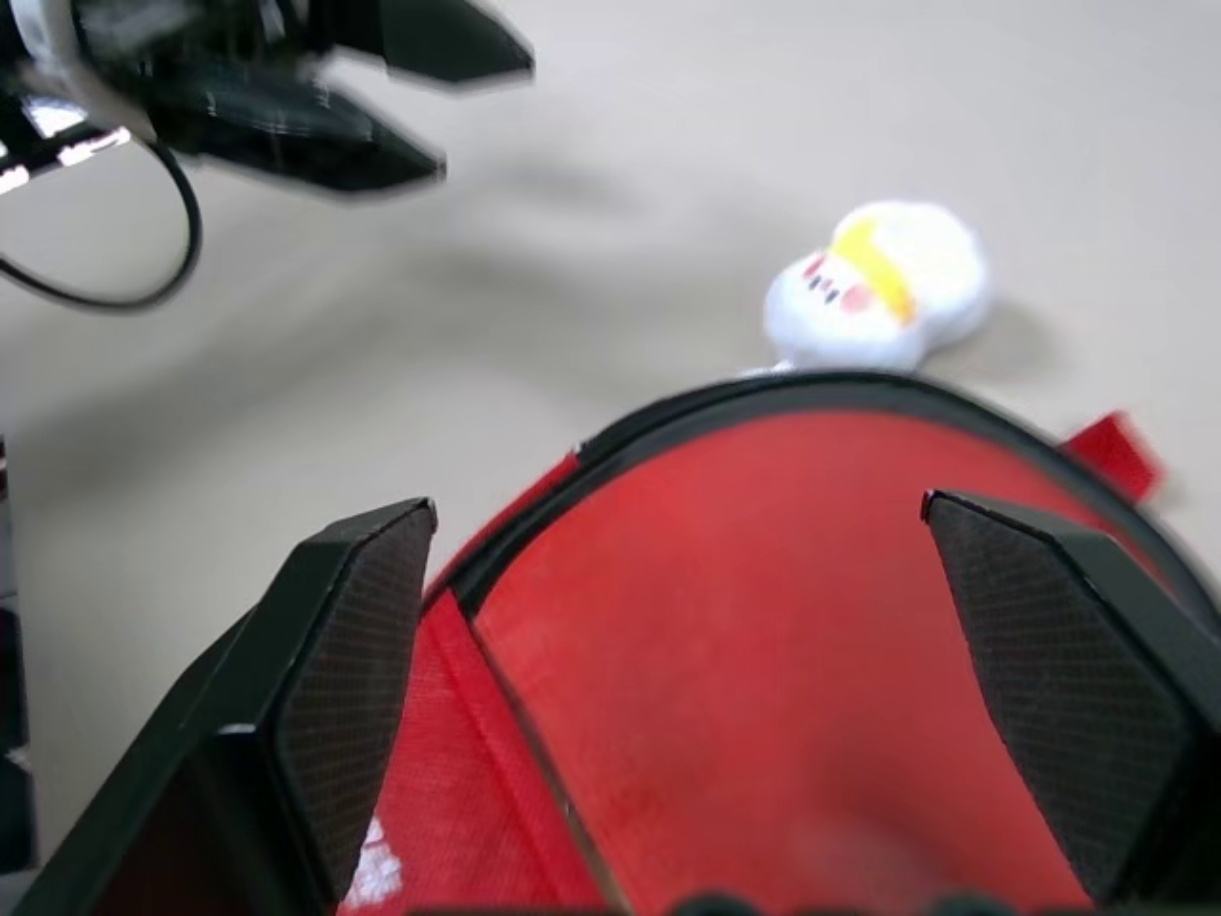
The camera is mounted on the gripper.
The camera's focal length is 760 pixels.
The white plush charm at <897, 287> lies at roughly 9.1 inches from the camera.
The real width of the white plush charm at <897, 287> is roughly 2.6 inches.
